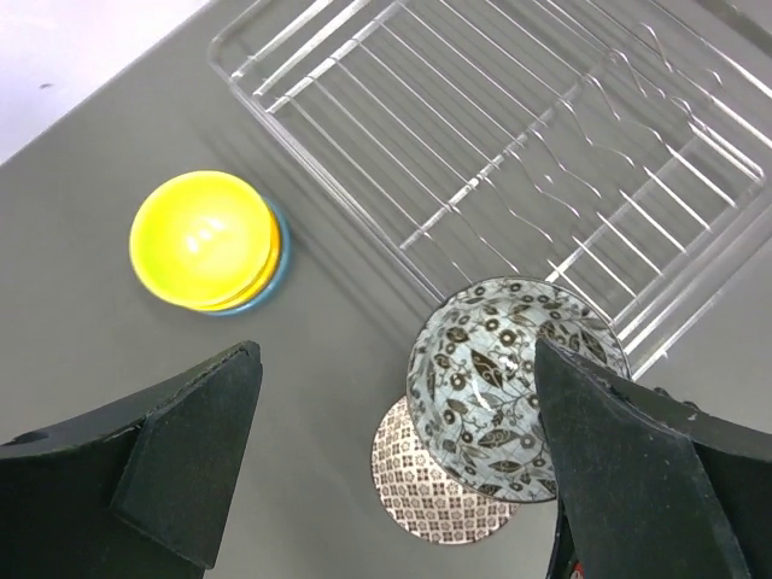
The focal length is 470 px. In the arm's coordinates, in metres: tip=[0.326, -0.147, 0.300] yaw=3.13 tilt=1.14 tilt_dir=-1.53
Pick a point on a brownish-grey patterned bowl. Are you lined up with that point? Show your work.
Brownish-grey patterned bowl: at (473, 403)
Spot straight below the gripper: (417, 379)
Gap right in the picture ≈ 0.029 m
Gap up in the picture ≈ -0.014 m
Picture right, in the arm's axes = (cos(yaw), sin(yaw)) = (cos(3.13), sin(3.13)) = (-1.000, 0.012)
Picture up, in the arm's axes = (-sin(yaw), cos(yaw)) = (-0.012, -1.000)
Move = gap right · picture right + gap up · picture up = 0.029 · (-1.000, 0.012) + (-0.014) · (-0.012, -1.000) = (-0.029, 0.014) m
New position = tip + move = (0.326, -0.147) + (-0.029, 0.014) = (0.297, -0.133) m
Distance to move = √((-0.029)² + 0.014²) = 0.032 m
Lined up (within 0.02 m)? 0.032 ≥ 0.02, so no
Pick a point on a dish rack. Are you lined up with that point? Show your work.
Dish rack: at (572, 144)
Spot straight below the gripper: (417, 379)
Gap right in the picture ≈ 0.141 m
Gap up in the picture ≈ 0.233 m
Picture right, in the arm's axes = (cos(yaw), sin(yaw)) = (cos(3.13), sin(3.13)) = (-1.000, 0.012)
Picture up, in the arm's axes = (-sin(yaw), cos(yaw)) = (-0.012, -1.000)
Move = gap right · picture right + gap up · picture up = 0.141 · (-1.000, 0.012) + 0.233 · (-0.012, -1.000) = (-0.144, -0.231) m
New position = tip + move = (0.326, -0.147) + (-0.144, -0.231) = (0.182, -0.378) m
Distance to move = √((-0.144)² + (-0.231)²) = 0.272 m
Lined up (within 0.02 m)? 0.272 ≥ 0.02, so no
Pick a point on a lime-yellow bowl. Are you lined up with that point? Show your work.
Lime-yellow bowl: at (199, 238)
Spot straight below the gripper: (417, 379)
Gap right in the picture ≈ -0.190 m
Gap up in the picture ≈ 0.126 m
Picture right, in the arm's axes = (cos(yaw), sin(yaw)) = (cos(3.13), sin(3.13)) = (-1.000, 0.012)
Picture up, in the arm's axes = (-sin(yaw), cos(yaw)) = (-0.012, -1.000)
Move = gap right · picture right + gap up · picture up = -0.190 · (-1.000, 0.012) + 0.126 · (-0.012, -1.000) = (0.188, -0.128) m
New position = tip + move = (0.326, -0.147) + (0.188, -0.128) = (0.514, -0.275) m
Distance to move = √(0.188² + (-0.128)²) = 0.227 m
Lined up (within 0.02 m)? 0.227 ≥ 0.02, so no
